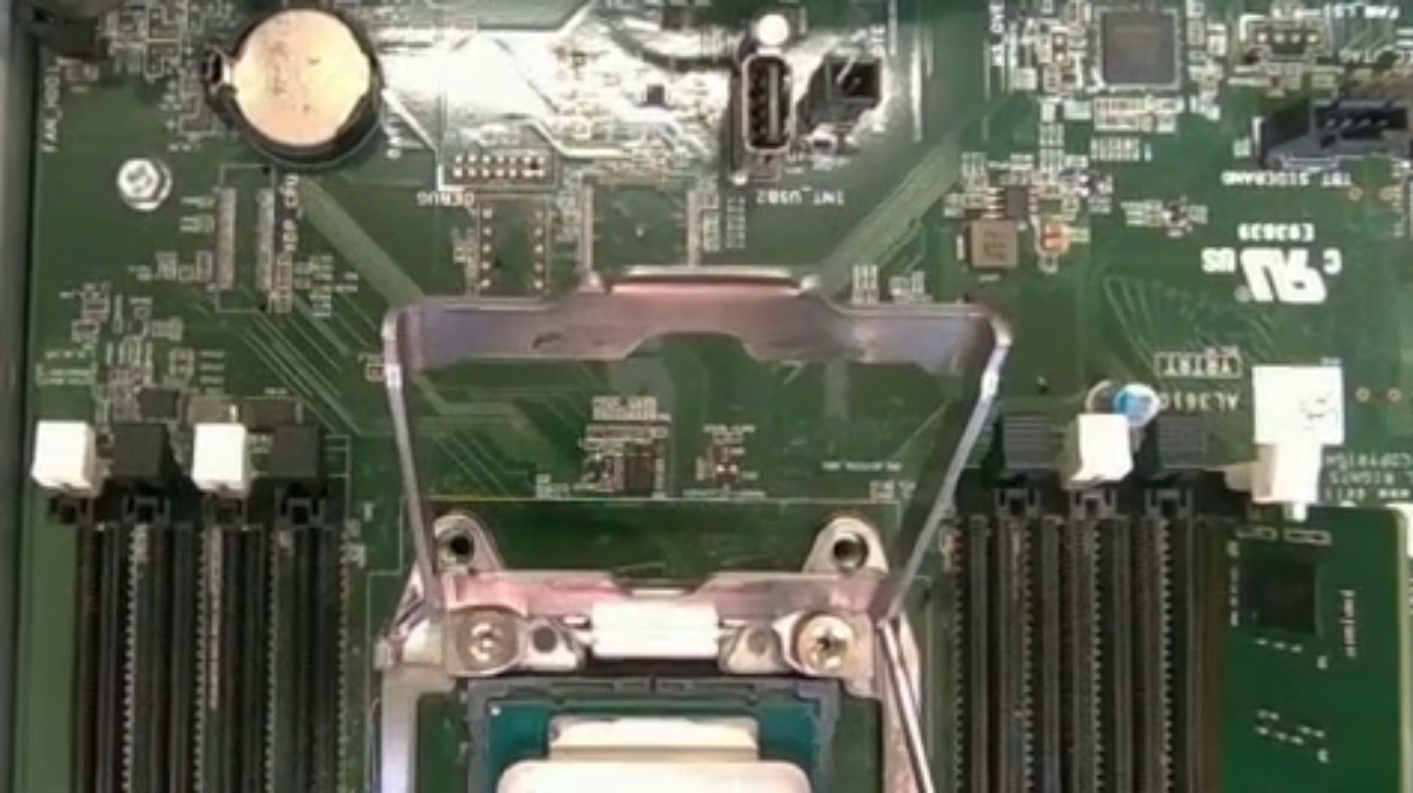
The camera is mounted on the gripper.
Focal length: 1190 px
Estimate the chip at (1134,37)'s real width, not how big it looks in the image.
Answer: 0.4 inches
